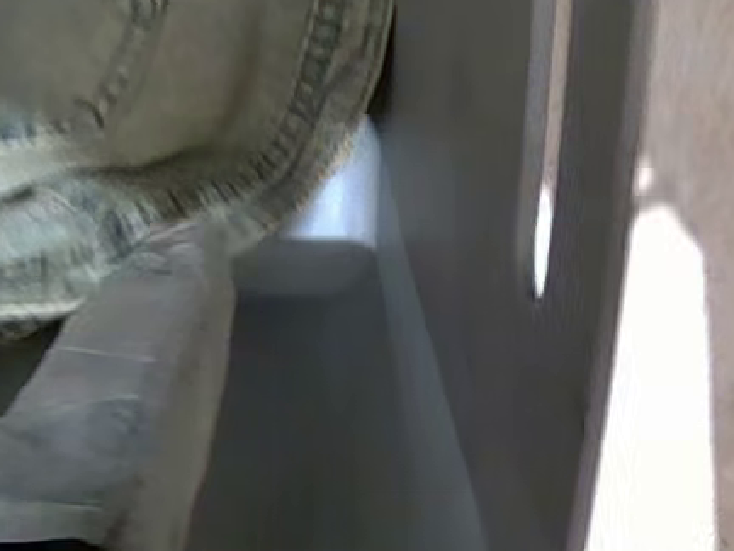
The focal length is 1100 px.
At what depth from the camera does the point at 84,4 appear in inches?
13.61

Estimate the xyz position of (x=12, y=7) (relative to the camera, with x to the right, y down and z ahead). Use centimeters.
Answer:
(-10.6, -8.1, 34.3)

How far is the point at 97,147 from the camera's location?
0.35 meters

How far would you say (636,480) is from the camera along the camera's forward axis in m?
0.49

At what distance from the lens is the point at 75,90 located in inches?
13.71

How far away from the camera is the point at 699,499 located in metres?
0.50

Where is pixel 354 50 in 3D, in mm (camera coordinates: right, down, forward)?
(-3, -70, 344)

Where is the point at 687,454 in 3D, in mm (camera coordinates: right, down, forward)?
(149, 84, 494)

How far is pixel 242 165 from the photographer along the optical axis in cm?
34.7

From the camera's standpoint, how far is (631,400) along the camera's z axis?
48.2 cm

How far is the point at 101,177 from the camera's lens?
34.6cm

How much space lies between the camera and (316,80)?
1.135 ft
